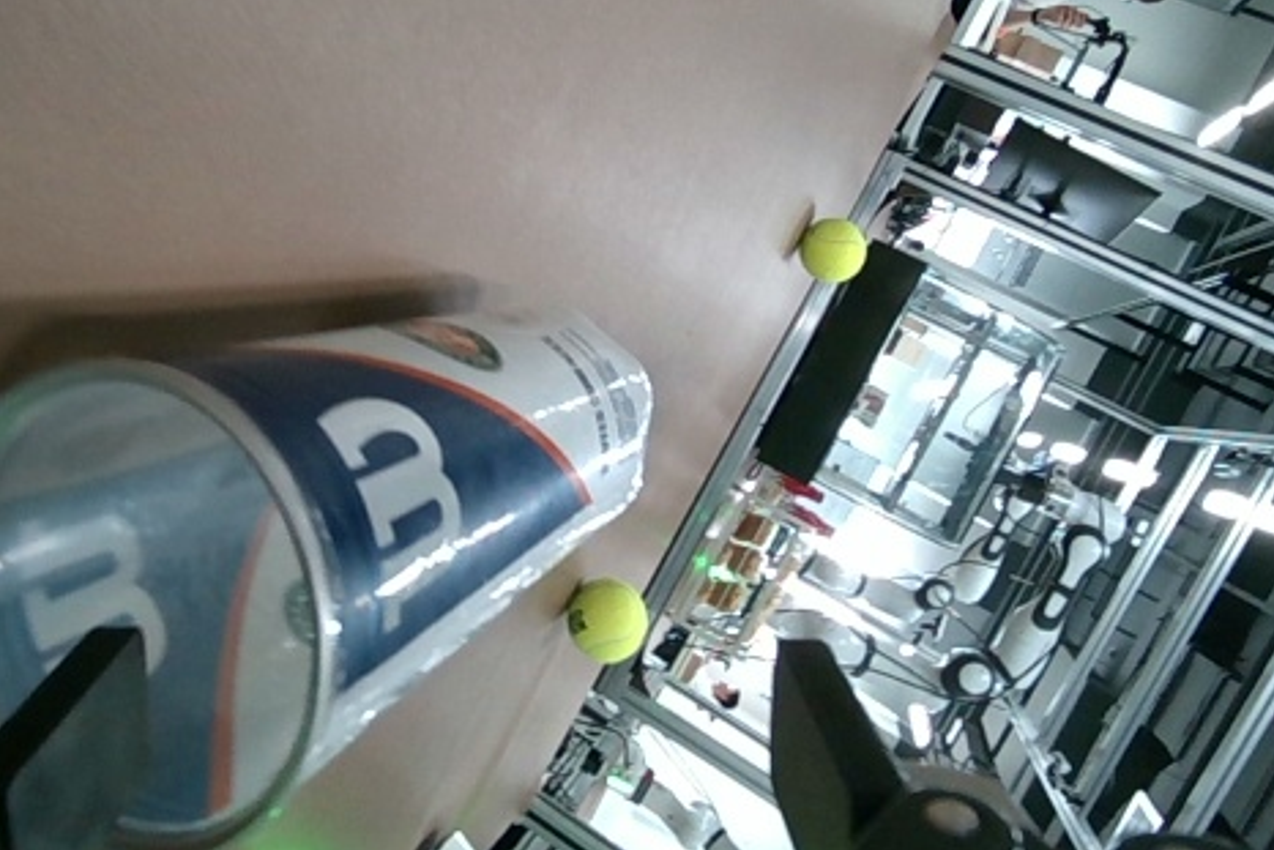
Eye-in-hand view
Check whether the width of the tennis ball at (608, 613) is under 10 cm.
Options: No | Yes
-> Yes
